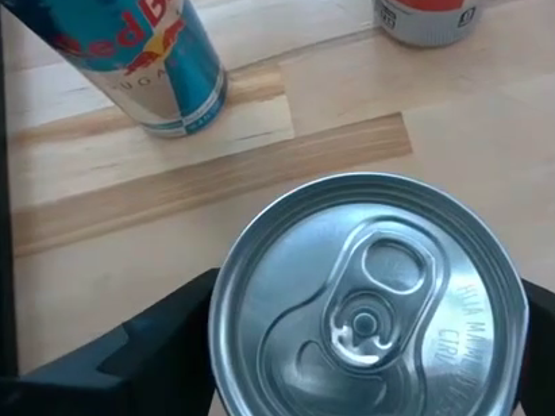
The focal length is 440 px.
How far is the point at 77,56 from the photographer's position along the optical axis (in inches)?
6.11

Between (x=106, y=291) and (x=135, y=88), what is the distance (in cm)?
9.7

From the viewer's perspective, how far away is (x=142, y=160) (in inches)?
8.97

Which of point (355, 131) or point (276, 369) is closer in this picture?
point (276, 369)

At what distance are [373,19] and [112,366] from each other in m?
0.21

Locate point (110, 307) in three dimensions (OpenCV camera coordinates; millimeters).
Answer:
(-78, 47, 212)

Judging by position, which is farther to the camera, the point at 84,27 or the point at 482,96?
the point at 482,96

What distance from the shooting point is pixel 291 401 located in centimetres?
7.5

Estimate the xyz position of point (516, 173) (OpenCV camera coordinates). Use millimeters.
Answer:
(111, -16, 193)

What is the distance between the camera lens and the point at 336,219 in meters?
0.08

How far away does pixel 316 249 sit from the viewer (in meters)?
0.08

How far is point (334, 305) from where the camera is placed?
0.08m

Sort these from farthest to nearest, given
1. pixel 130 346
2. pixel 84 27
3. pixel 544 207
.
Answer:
pixel 544 207, pixel 84 27, pixel 130 346

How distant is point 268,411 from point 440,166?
157 mm

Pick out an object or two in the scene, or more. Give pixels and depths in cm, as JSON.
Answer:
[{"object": "upright silver-topped can", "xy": [369, 323], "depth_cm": 7.6}, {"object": "blue Red Bull can", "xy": [147, 47], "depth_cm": 16.0}, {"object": "white can", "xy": [431, 0], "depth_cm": 18.0}]

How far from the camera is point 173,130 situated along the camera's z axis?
0.22 meters

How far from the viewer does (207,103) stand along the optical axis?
21.2 cm
